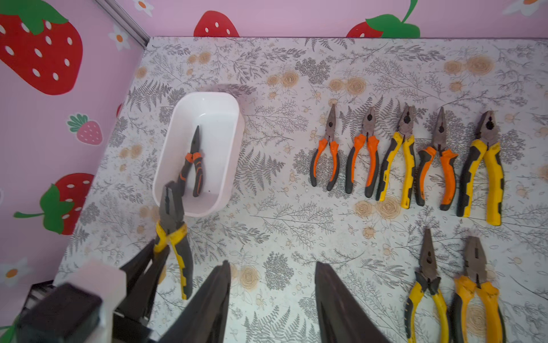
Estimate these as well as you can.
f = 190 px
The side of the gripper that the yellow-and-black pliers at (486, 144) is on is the right.
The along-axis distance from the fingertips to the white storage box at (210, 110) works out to 16.7 in.
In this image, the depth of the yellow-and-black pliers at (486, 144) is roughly 12.4 in.
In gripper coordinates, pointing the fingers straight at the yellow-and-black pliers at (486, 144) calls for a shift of 13.9 in to the right and 0.8 in down.
